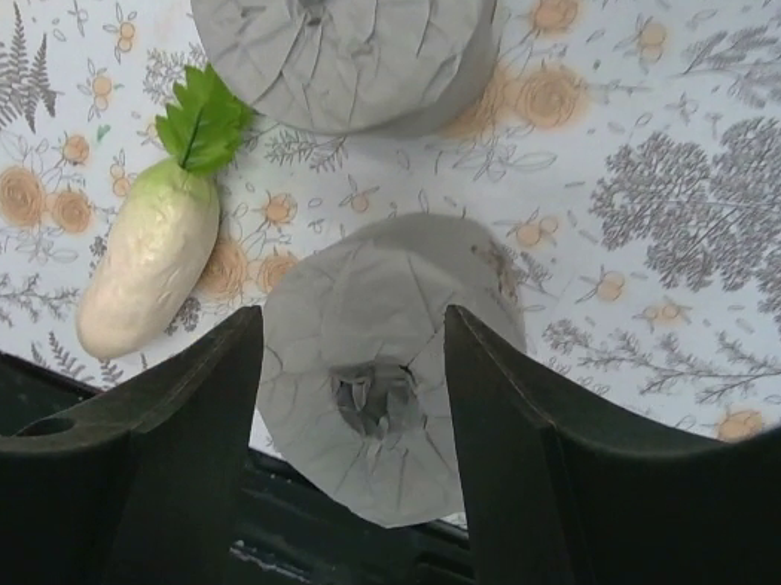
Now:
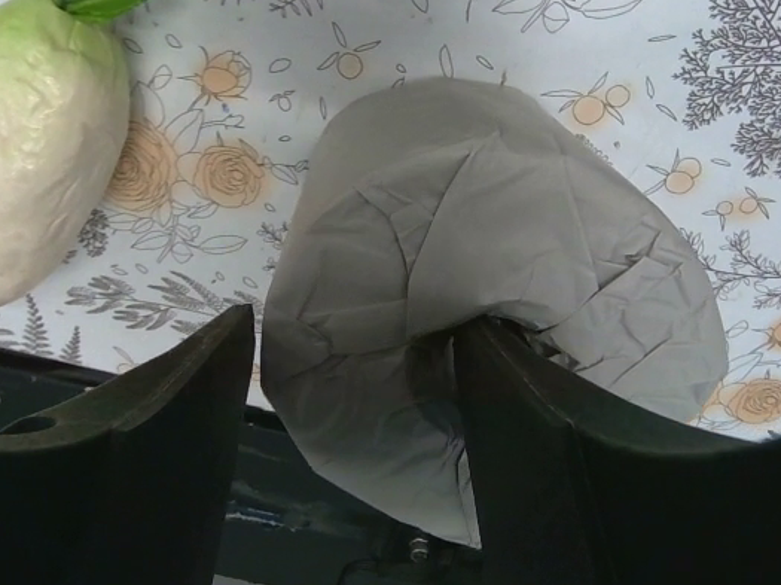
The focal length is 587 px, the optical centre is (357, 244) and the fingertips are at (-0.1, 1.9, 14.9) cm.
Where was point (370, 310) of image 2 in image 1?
[301, 343]
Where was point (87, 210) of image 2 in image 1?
[184, 293]
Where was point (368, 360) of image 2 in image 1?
[305, 378]
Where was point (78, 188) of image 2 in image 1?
[178, 274]
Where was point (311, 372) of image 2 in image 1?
[272, 382]
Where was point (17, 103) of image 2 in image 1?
[149, 220]
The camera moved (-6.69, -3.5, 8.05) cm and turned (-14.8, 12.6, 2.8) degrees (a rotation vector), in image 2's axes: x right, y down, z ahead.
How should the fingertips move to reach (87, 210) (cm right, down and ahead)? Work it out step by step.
Same point in image 1: (184, 293)
Lens distortion: small
Without the rotation = (184, 293) rotated by (14.8, -12.6, -2.8) degrees = (27, 150)
Parallax in x = 27 - 87 = -60 px
Pixels from centre = 27 - 357 = -330 px
Depth = (focal length × move right - pixels from centre × move ahead) / parallax = (587 × (-6.69) - (-330) × 8.05) / (-60) = (-3927.03 - (-2656.5)) / (-60) = -1270.53 / (-60) = 21.2 cm
Right of the camera ≈ -9.9 cm
Down from the camera ≈ -1.2 cm
Offset = (right, down, depth) - fingertips = (-9.9, -1.2, 21.2) - (-0.1, 1.9, 14.9) = (-9.8, -3.1, 6.3) cm
Between the fingers? no
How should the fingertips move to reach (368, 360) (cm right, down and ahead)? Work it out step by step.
Same point in image 1: (305, 378)
Lens distortion: small
Without the rotation = (305, 378) rotated by (14.8, -12.6, -2.8) degrees = (176, 232)
Parallax in x = 176 - 368 = -192 px
Pixels from centre = 176 - 357 = -181 px
Depth = (focal length × move right - pixels from centre × move ahead) / parallax = (587 × (-6.69) - (-181) × 8.05) / (-192) = (-3927.03 - (-1457.05)) / (-192) = -2469.98 / (-192) = 12.9 cm
Right of the camera = (x - centre x) × depth / focal length = (368 - 357) × 12.9 / 587 = 0.2 cm
Down from the camera = (y - centre y) × depth / focal length = (360 - 244) × 12.9 / 587 = 2.5 cm
Offset = (right, down, depth) - fingertips = (0.2, 2.5, 12.9) - (-0.1, 1.9, 14.9) = (0.3, 0.6, -2.0) cm
Between the fingers? maybe
